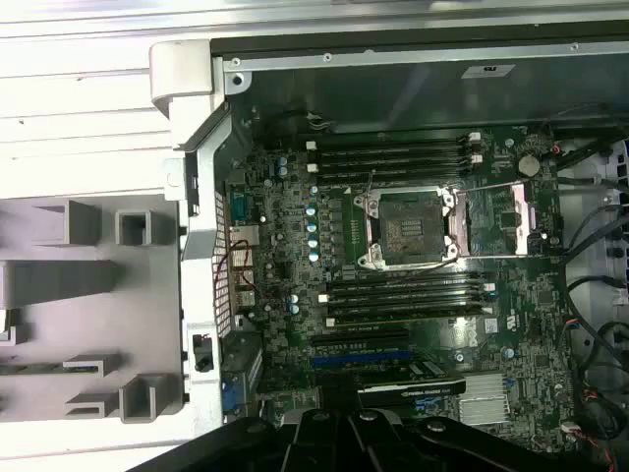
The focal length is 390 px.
spatial distance pixel (548, 318) to pixel (316, 163) (mm) = 258
measured depth of pixel (467, 120) (mm) = 351
pixel (564, 220) to pixel (514, 17) straight line (mm) = 212
